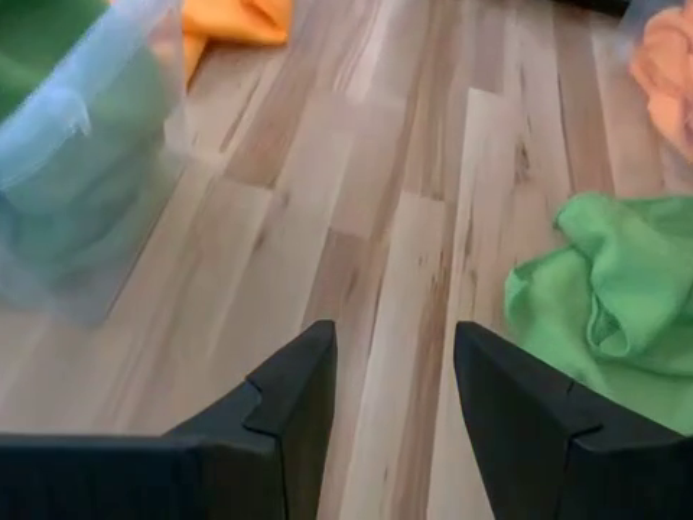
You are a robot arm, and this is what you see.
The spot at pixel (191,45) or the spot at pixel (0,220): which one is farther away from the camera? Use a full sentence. When the spot at pixel (191,45) and the spot at pixel (0,220) are compared by camera distance, the farther is the spot at pixel (191,45).
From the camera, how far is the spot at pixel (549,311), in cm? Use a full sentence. The distance from the camera to the spot at pixel (549,311) is 29.9 cm.
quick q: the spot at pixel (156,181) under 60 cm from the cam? yes
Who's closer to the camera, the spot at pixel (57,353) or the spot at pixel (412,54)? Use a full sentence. Looking at the spot at pixel (57,353) and the spot at pixel (412,54), the camera sits closer to the spot at pixel (57,353).
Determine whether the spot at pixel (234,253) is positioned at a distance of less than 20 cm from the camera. no
